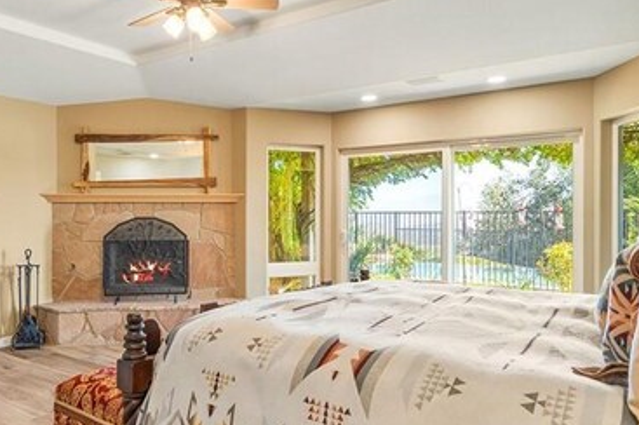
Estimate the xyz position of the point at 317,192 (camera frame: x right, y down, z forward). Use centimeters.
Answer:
(-5, -22, 569)

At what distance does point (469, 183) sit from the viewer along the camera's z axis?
5.14 meters

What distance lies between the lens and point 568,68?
420 centimetres

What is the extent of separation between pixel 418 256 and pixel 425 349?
3.94m

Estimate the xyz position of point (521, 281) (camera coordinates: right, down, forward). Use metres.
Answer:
(1.84, 0.64, 4.95)

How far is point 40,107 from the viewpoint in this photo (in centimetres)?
470

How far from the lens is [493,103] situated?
15.9 ft

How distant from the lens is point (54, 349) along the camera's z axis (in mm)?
4252

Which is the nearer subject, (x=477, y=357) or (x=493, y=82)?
(x=477, y=357)

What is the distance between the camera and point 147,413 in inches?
69.2

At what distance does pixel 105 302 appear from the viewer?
476 cm

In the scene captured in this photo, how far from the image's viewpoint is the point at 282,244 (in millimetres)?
5594

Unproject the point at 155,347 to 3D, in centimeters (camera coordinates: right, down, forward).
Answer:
(-71, 58, 207)

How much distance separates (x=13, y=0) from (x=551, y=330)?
10.8 ft

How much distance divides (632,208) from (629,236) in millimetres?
218

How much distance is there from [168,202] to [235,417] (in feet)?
12.4

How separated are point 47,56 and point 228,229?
247 cm

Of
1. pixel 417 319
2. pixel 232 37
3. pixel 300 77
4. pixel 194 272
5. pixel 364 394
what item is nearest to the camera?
pixel 364 394

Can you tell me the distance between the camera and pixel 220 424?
5.24 feet

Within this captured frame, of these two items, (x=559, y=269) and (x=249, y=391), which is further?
(x=559, y=269)

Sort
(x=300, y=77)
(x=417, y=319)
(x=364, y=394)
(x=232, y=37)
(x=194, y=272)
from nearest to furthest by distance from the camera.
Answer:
(x=364, y=394) < (x=417, y=319) < (x=232, y=37) < (x=300, y=77) < (x=194, y=272)

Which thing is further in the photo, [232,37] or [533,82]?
[533,82]

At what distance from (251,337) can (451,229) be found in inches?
150
